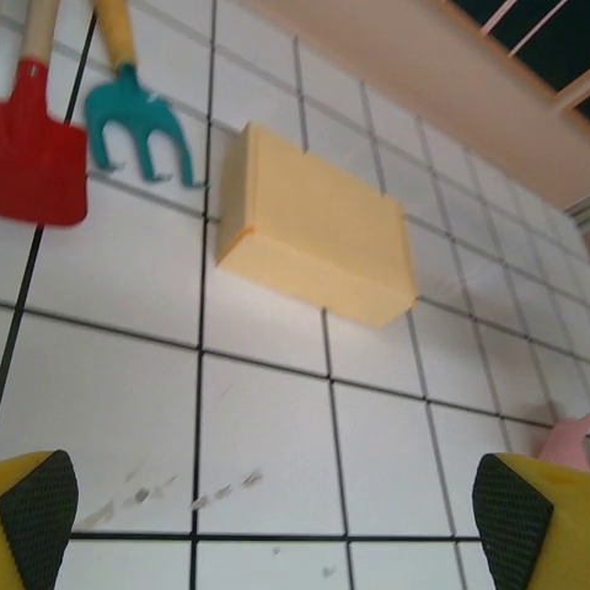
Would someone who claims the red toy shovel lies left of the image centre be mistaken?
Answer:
no
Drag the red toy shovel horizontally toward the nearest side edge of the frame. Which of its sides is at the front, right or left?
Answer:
left
